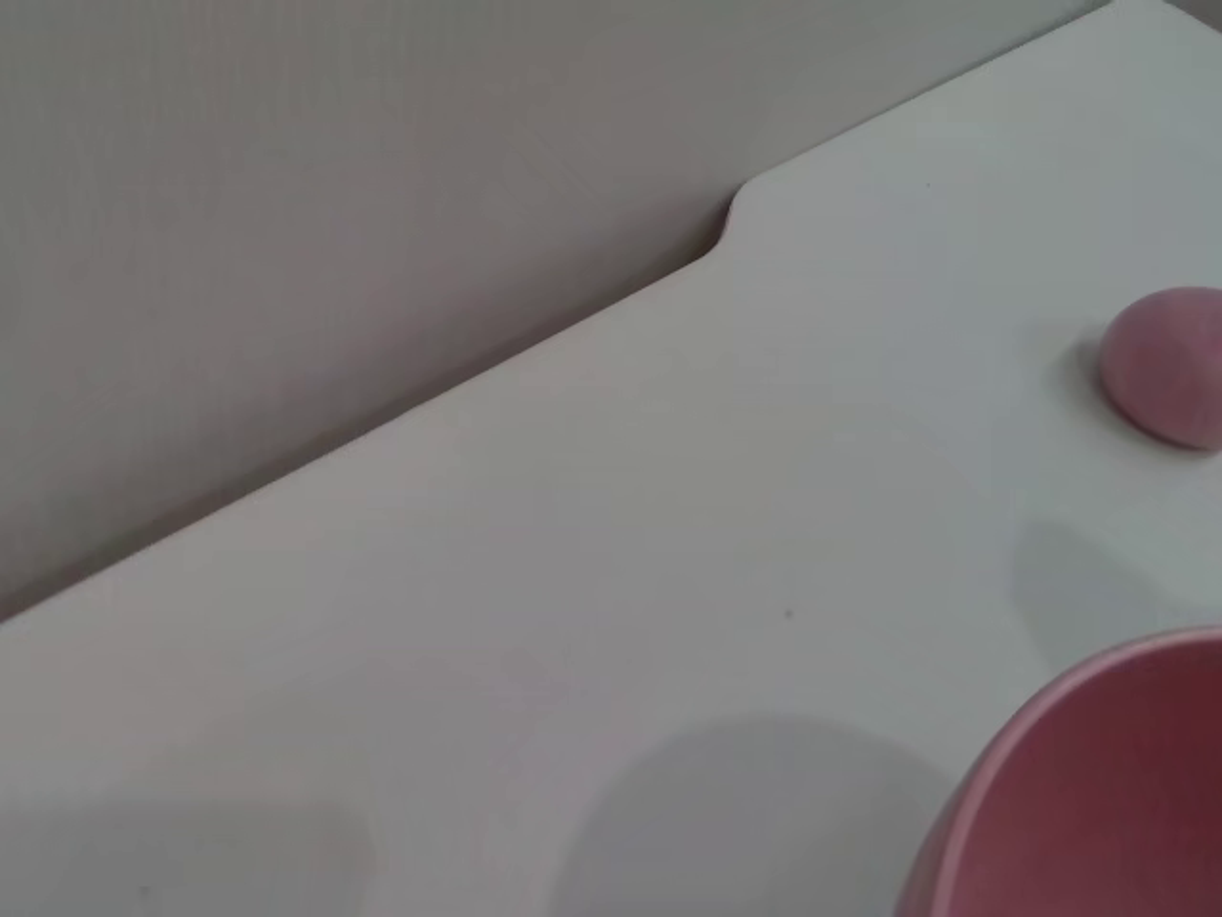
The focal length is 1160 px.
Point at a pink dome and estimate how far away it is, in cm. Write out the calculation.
Position in the image: (1169, 369)
Edge pixels: (1158, 293), (1158, 440)
Apparent size = 440 - 293 = 147 px
Physical size: about 5.7 cm
Depth = focal length * physical size / apparent size = 1160 * 5.7 / 147 = 45.0 cm
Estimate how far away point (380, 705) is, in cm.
32.8
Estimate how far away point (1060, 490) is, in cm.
43.3
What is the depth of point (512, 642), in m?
0.35
